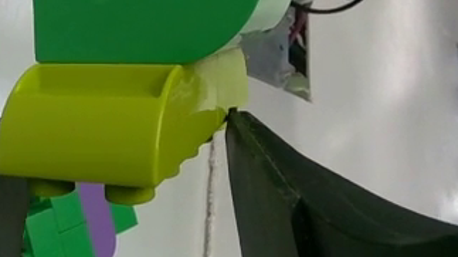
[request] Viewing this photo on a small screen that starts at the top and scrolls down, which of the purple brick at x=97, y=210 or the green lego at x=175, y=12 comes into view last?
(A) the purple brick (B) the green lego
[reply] (A) the purple brick
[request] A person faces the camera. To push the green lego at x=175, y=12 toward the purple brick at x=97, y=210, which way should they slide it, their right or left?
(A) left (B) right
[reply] (B) right
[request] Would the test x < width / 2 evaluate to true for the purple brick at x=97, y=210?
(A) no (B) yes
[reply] (B) yes
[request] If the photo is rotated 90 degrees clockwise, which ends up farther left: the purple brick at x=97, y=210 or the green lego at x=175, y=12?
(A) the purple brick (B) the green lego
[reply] (A) the purple brick
